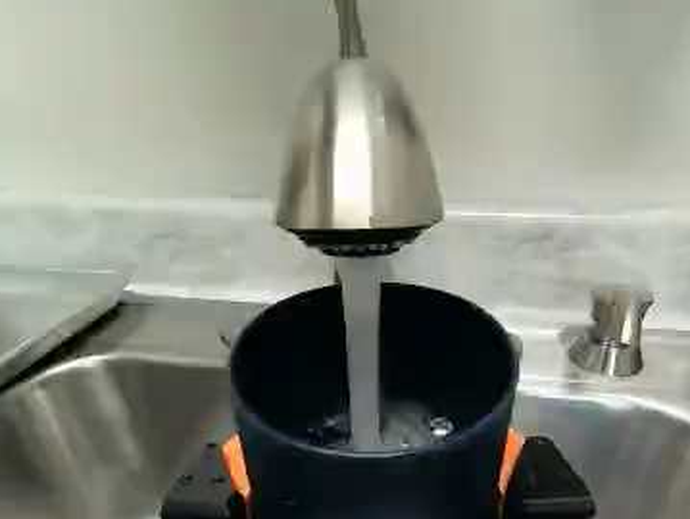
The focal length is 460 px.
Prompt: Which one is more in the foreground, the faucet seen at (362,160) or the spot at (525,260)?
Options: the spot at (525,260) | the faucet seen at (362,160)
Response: the faucet seen at (362,160)

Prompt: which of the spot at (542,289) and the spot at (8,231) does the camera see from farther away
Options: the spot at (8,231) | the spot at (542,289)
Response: the spot at (8,231)

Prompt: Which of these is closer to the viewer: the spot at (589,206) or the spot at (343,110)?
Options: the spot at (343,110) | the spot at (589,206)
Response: the spot at (343,110)

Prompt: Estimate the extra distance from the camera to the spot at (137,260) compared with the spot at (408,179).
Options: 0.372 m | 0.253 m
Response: 0.372 m

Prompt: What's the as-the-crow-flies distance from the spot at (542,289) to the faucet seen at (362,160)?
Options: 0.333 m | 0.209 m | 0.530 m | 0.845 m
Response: 0.333 m

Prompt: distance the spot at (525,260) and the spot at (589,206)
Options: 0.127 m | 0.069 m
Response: 0.069 m

